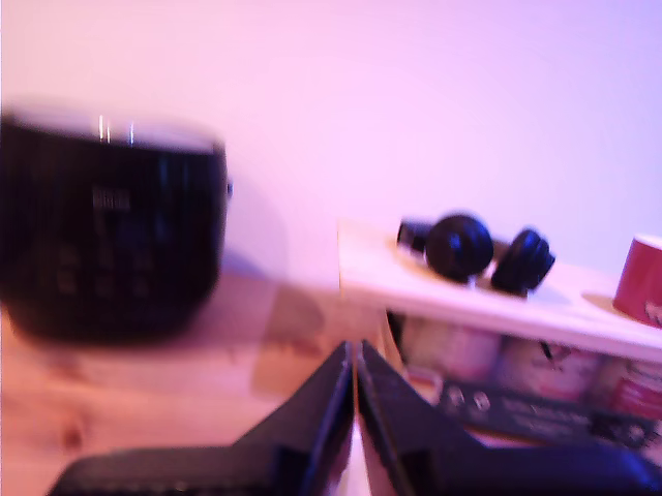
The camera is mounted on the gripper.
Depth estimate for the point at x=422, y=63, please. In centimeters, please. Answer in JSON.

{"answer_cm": 71.1}

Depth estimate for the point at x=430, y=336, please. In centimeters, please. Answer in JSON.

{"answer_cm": 45.3}

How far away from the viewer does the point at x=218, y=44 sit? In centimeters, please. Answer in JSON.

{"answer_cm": 67.4}

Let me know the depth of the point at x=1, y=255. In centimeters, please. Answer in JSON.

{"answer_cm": 43.2}

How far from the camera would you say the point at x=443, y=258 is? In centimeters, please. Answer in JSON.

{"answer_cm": 48.3}

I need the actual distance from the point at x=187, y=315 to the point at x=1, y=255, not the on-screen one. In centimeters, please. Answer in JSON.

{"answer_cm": 18.2}

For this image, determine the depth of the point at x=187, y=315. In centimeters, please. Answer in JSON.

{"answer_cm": 52.9}

